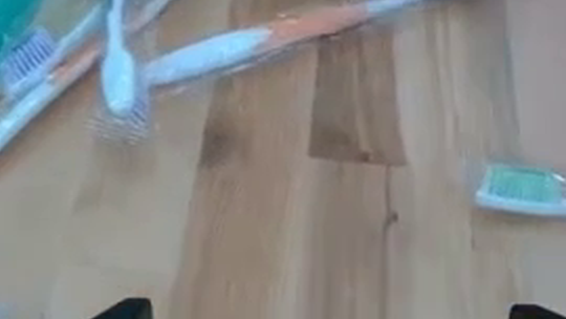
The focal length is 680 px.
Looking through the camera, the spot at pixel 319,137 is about 28.4 centimetres away.
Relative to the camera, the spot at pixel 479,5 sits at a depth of 33.4 centimetres.
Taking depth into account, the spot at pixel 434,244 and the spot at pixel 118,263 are 11.8 centimetres apart.
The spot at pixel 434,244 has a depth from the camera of 25.8 centimetres.
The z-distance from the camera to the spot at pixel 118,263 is 24.7 centimetres.
